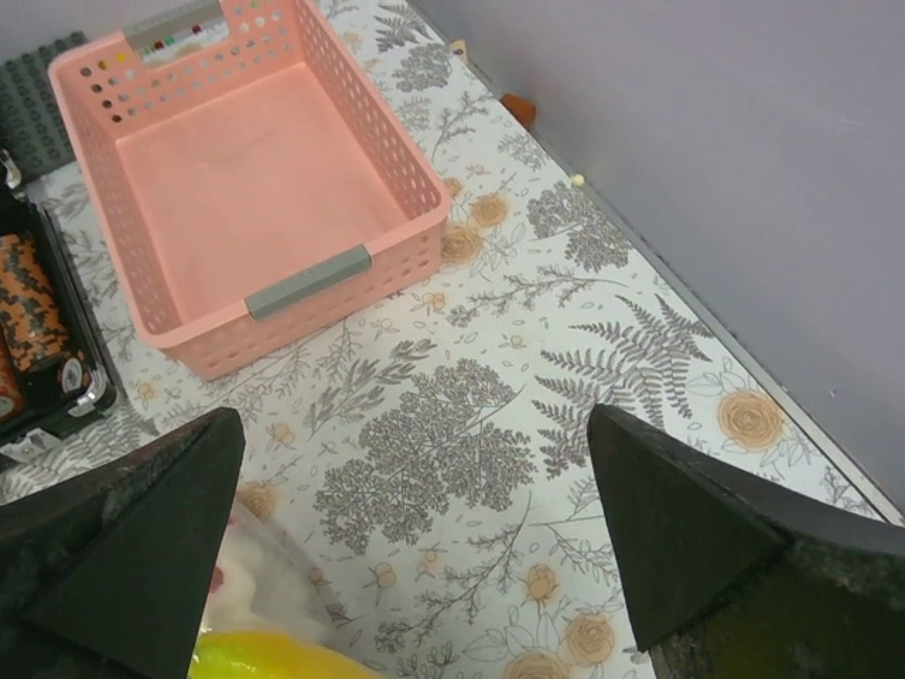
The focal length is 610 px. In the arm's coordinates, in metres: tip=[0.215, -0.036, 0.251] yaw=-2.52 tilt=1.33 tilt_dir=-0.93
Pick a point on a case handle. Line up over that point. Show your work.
Case handle: at (347, 265)
Where the gripper would land: (446, 555)
Offset right in the image ~ -0.055 m
Offset up in the image ~ 0.161 m
Image right, in the arm's axes = (cos(yaw), sin(yaw)) = (cos(-2.52), sin(-2.52)) = (-0.813, -0.582)
Image up, in the arm's axes = (-sin(yaw), cos(yaw)) = (0.582, -0.813)
Move = offset right * image right + offset up * image up = -0.055 * (-0.813, -0.582) + 0.161 * (0.582, -0.813) = (0.138, -0.099) m
New position = tip + move = (0.215, -0.036) + (0.138, -0.099) = (0.353, -0.135) m
Distance to move = sqrt(0.138**2 + (-0.099)**2) = 0.170 m
Lined up to begin with (within 0.02 m)? 0.170 >= 0.02, so no
